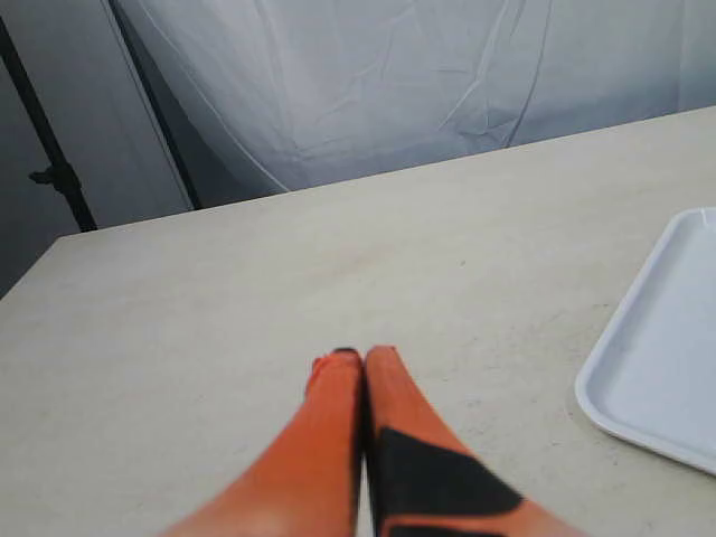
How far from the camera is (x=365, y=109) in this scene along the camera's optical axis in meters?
0.761

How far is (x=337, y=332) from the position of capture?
0.454 m

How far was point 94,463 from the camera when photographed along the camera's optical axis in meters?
0.382

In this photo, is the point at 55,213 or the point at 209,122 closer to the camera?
the point at 209,122

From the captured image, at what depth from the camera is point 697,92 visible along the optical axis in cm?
74.8

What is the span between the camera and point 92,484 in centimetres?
36.7

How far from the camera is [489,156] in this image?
704mm

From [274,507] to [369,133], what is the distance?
739 millimetres

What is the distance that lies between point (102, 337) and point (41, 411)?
0.292 ft

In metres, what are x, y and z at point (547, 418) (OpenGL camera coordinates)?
(0.119, -0.109, -0.345)

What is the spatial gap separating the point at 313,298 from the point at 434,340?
0.133 meters

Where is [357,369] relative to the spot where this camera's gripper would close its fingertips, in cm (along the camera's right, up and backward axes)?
(-0.1, 0.8, 1.6)

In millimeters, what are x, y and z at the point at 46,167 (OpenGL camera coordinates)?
(-492, 122, -884)

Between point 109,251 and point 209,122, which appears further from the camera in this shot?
point 209,122

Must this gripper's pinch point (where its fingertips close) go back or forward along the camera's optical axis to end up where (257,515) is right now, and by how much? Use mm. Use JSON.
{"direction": "back", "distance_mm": 58}

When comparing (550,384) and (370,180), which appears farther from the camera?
(370,180)

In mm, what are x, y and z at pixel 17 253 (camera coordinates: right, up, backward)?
(-610, -17, -1002)

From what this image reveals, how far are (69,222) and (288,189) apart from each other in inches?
16.81

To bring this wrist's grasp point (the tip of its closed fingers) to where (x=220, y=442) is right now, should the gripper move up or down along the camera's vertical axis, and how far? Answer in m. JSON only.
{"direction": "down", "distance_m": 0.103}

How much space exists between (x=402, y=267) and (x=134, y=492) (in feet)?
0.930

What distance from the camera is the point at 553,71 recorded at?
734mm

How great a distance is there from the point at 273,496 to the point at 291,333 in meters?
0.402

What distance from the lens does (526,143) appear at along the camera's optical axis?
2.470 feet

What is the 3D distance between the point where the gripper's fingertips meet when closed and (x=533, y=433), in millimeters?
256

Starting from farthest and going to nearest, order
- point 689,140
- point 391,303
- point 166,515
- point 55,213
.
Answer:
point 55,213 → point 689,140 → point 391,303 → point 166,515

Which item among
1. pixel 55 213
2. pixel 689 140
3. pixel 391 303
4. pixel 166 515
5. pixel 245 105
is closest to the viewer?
pixel 166 515

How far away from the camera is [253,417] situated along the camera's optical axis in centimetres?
39.0
